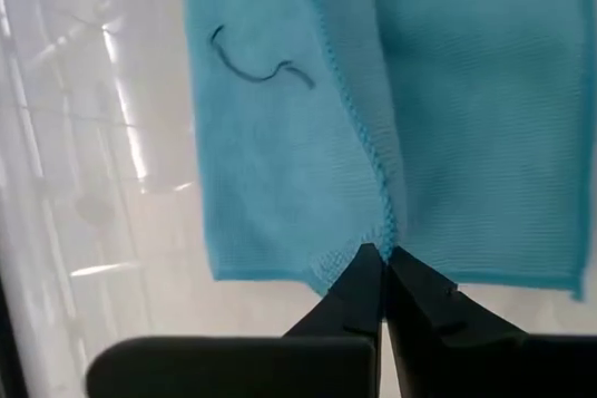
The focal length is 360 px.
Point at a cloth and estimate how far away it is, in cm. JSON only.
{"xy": [421, 154], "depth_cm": 16.5}
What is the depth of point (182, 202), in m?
0.254
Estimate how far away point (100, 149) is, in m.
0.282
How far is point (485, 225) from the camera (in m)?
0.158
